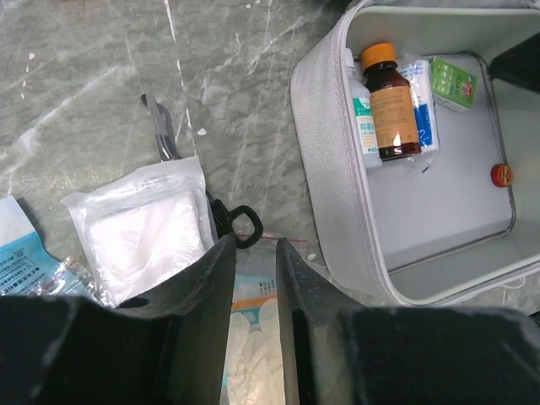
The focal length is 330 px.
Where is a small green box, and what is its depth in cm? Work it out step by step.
Position in the image: (452, 84)
Opposite edges: (440, 103), (458, 68)
Apparent size = sqrt((458 - 440)^2 + (103 - 68)^2) = 39 px
Actual size ≈ 3.9 cm
Distance from the camera = focal length * actual size / apparent size = 330 * 3.9 / 39 = 33.0 cm
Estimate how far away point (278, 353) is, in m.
0.270
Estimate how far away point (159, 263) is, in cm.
23.0
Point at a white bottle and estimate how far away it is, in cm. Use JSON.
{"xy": [360, 93], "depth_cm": 25.9}
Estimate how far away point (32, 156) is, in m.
0.228
